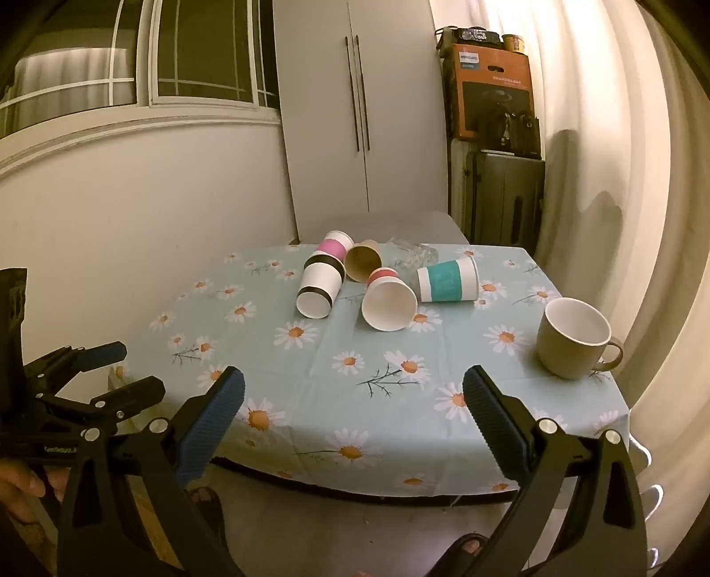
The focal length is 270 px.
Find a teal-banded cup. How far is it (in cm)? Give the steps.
Location: (447, 281)
Edges: (446, 261), (451, 301)
Size in pixels = sqrt((451 - 446)**2 + (301 - 261)**2) = 40 px
True size ~ 6.1 cm
Distance from the camera = focal length * true size / size in pixels = 270 * 6.1 / 40 = 41.2 cm
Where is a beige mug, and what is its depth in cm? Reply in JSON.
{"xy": [580, 349], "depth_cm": 21.0}
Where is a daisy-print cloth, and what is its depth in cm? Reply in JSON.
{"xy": [353, 407], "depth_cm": 27.2}
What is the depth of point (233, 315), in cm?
44.8
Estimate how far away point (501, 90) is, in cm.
88.6
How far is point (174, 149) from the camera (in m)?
0.727
